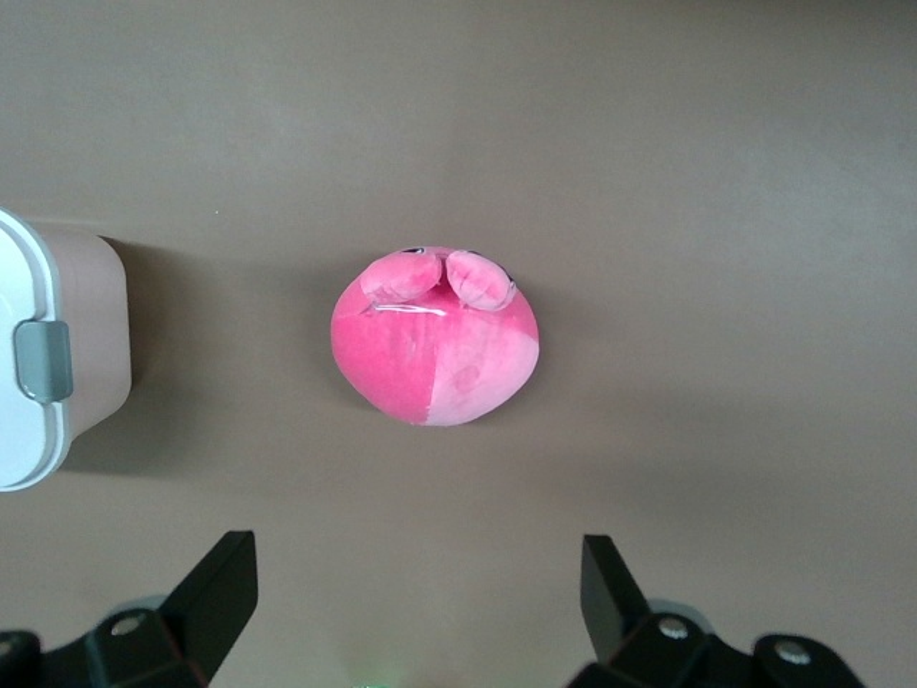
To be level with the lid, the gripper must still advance 285 millimeters.
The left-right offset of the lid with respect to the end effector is 330 millimeters to the left.
